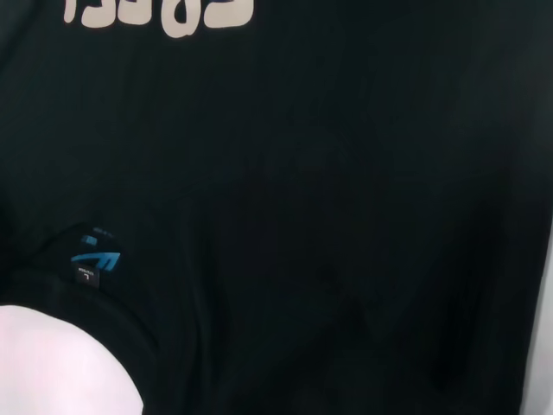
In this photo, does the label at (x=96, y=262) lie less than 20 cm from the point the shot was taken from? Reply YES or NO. NO
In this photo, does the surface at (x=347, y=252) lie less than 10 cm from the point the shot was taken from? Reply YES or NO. NO
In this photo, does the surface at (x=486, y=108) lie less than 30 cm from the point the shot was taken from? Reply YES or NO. YES
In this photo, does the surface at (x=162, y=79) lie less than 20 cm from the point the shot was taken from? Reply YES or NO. NO
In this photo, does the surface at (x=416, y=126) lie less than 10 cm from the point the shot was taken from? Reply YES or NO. NO
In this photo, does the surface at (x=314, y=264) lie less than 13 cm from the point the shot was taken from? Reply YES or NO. NO
